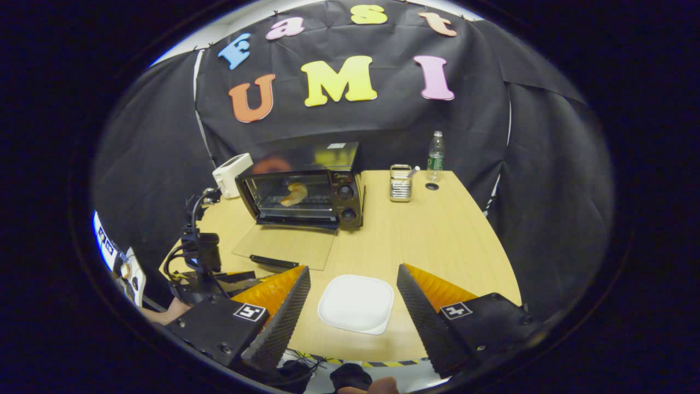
Prompt: How far does pixel (454, 175) lie from the point of view of this shot?
Response: I'd estimate 696 mm.

Prompt: Pixel (454, 175) and pixel (278, 278): distance?
Response: About 810 mm apart.

Prompt: is pixel (278, 278) behind pixel (318, 238) depth-wise
Response: no

Prompt: Which is closer: pixel (275, 96), pixel (292, 264)?
Response: Should be pixel (292, 264).

Prompt: Would you say pixel (485, 161) is behind pixel (415, 294), depth-wise, from the camera's view?
Response: yes

